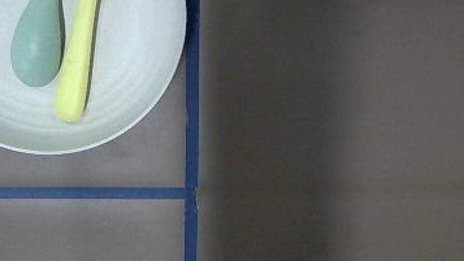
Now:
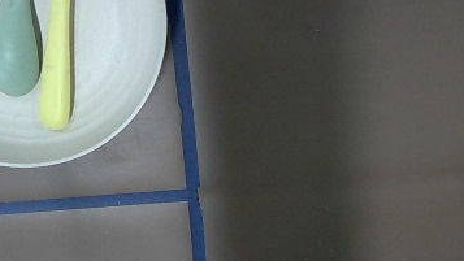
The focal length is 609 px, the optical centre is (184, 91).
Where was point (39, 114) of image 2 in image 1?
[55, 106]
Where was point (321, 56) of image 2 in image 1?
[323, 74]
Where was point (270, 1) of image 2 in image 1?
[281, 19]
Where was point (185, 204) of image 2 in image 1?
[182, 202]
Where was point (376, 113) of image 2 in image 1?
[368, 131]
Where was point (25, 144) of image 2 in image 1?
[38, 133]
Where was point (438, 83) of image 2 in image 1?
[427, 108]
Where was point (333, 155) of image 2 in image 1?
[325, 167]
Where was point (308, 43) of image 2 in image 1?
[312, 61]
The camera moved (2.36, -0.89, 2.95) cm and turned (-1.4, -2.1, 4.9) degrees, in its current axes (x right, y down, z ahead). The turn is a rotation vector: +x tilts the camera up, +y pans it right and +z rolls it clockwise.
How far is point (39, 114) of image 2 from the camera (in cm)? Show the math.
Match in image 1: (55, 106)
Lens distortion: small
Corrected for the turn = (55, 106) rotated by (1.4, 2.1, -4.9) degrees = (79, 101)
Parallax in x = 79 - 39 = 40 px
Pixels from centre = 79 - 184 = -105 px
Depth = (focal length * move right - pixels from centre * move ahead) / parallax = (609 * 2.36 - (-105) * 2.95) / 40 = (1437.24 - (-309.75)) / 40 = 1746.99 / 40 = 43.7 cm
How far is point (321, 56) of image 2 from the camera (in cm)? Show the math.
Match in image 1: (323, 74)
Lens distortion: small
Corrected for the turn = (323, 74) rotated by (1.4, 2.1, -4.9) degrees = (344, 46)
Parallax in x = 344 - 321 = 23 px
Pixels from centre = 344 - 184 = 160 px
Depth = (focal length * move right - pixels from centre * move ahead) / parallax = (609 * 2.36 - 160 * 2.95) / 23 = (1437.24 - 472) / 23 = 965.24 / 23 = 42.0 cm
